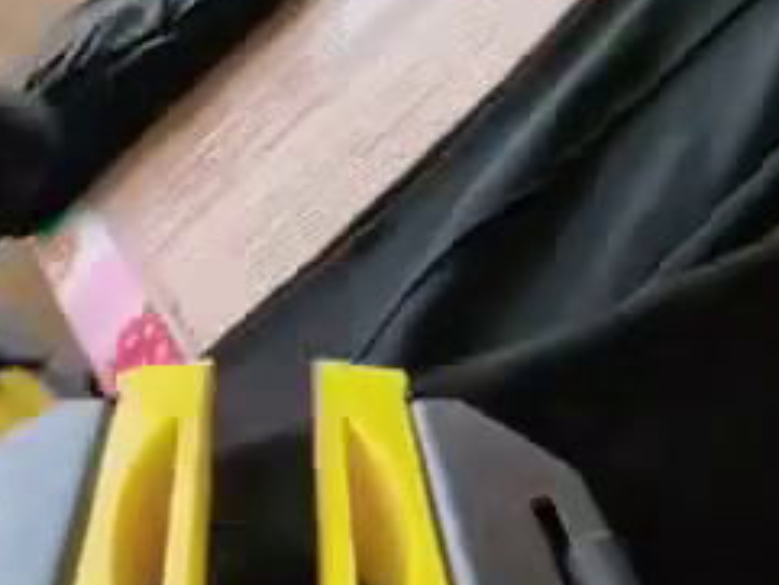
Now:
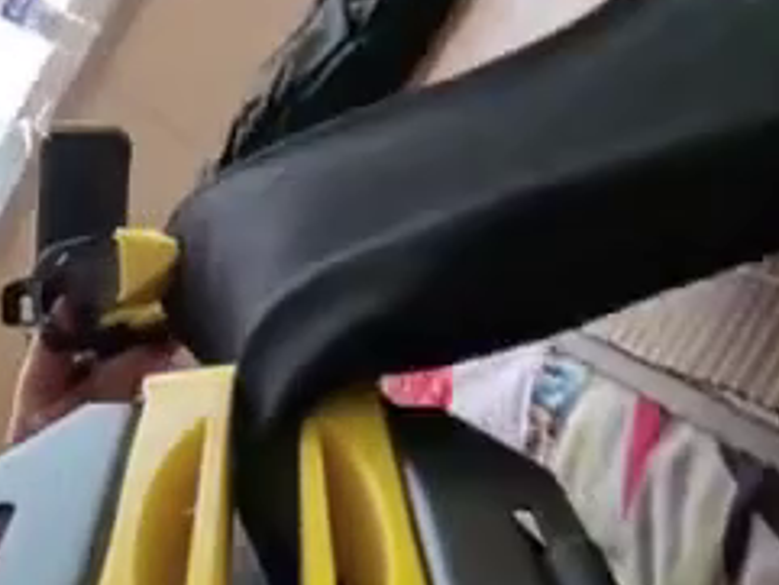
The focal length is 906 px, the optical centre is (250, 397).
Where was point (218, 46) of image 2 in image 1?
out of view
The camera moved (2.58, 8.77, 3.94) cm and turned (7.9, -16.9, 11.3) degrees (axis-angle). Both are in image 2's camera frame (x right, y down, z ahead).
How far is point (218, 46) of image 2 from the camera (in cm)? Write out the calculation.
Same point in image 1: out of view, so can't triangulate
Depth by eye ≈ 154.9 cm
